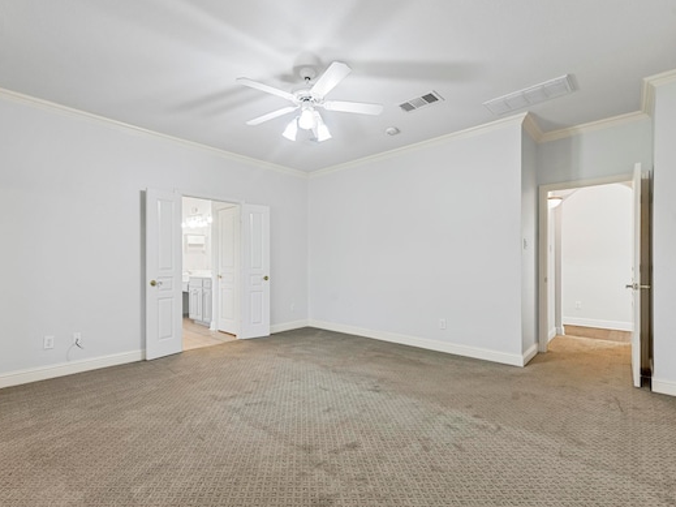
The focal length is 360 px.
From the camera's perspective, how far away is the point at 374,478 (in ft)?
6.58

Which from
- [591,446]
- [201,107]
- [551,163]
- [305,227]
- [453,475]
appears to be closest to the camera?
[453,475]

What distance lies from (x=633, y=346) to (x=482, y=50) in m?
3.14

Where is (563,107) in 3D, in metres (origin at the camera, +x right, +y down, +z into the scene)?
(2.38, -1.55, 4.03)

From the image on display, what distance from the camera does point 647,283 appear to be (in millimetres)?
3976

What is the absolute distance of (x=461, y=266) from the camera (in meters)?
4.73

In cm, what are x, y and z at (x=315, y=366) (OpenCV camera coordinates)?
(-27, 132, 411)

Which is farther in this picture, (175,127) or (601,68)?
(175,127)

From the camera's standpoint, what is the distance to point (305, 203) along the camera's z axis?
6590mm

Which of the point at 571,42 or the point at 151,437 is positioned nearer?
the point at 151,437

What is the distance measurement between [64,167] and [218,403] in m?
3.01

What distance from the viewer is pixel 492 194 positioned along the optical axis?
4.49 meters

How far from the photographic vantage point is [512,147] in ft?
14.2

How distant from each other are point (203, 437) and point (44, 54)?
3.19 m

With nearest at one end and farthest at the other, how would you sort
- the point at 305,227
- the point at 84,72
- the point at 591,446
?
1. the point at 591,446
2. the point at 84,72
3. the point at 305,227

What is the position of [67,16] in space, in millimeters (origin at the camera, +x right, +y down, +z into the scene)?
(-1824, -1590, 2335)

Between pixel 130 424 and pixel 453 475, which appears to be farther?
pixel 130 424

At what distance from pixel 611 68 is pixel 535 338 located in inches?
124

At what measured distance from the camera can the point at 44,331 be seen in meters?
3.49

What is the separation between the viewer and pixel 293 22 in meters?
2.48

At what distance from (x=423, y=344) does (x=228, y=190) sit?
3612mm

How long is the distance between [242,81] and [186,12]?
1.73ft

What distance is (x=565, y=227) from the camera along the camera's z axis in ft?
23.6
